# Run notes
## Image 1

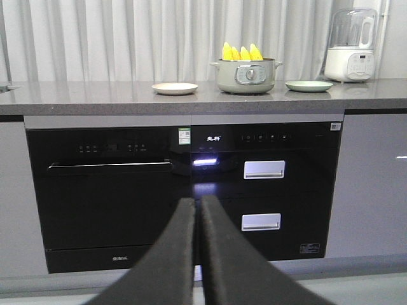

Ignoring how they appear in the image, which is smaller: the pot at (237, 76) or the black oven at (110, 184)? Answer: The pot
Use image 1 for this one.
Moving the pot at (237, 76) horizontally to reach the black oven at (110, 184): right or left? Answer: Left
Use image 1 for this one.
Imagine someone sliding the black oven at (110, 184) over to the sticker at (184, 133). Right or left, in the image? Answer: Right
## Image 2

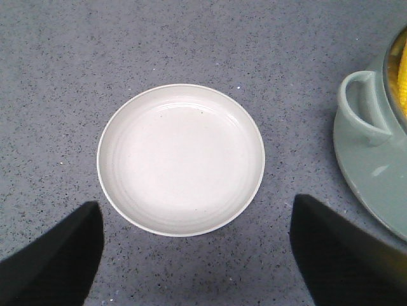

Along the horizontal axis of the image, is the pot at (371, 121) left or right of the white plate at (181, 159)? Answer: Right
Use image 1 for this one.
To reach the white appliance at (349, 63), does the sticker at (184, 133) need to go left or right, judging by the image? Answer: Right
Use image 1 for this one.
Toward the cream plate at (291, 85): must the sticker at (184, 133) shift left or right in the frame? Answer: Right
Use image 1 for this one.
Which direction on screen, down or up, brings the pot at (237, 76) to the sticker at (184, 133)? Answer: Down
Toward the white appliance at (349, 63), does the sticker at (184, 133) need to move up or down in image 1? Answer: Up
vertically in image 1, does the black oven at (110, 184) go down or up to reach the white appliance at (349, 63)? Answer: Up
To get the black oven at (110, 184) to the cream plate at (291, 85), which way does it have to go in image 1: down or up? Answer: Up
